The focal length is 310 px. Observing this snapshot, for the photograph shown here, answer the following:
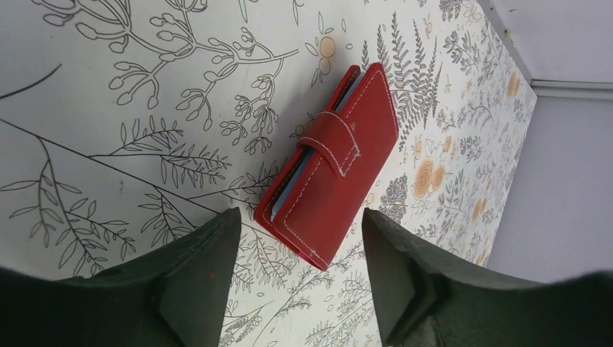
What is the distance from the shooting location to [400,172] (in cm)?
27.3

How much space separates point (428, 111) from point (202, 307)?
25.8 centimetres

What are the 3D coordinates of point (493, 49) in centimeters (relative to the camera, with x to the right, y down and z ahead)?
(22.6, -15.0, 37.5)

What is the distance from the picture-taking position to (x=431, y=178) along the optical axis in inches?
13.09

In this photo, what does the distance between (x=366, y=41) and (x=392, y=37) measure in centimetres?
3.0

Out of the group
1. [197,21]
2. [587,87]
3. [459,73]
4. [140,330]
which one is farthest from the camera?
[587,87]

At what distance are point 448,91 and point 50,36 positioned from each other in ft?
1.010

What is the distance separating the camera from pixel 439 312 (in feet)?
0.217

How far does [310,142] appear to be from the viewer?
5.82 inches

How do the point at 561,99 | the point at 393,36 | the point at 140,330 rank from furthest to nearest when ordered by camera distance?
the point at 561,99, the point at 393,36, the point at 140,330

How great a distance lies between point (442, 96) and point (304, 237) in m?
0.224

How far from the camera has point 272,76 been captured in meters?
0.150

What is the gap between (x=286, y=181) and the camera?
0.155 metres

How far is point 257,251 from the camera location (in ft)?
0.562

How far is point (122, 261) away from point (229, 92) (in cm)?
8.0

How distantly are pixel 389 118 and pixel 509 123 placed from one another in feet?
1.486

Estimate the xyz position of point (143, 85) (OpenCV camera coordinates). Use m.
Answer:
(-0.057, -0.031, 0.111)

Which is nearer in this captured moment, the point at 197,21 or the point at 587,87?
the point at 197,21

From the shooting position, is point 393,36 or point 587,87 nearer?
point 393,36

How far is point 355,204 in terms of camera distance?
0.190 m

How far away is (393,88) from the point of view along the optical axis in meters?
0.233

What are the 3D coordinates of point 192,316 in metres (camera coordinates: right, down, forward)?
(-0.032, 0.040, 0.087)

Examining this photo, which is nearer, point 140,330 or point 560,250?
point 140,330
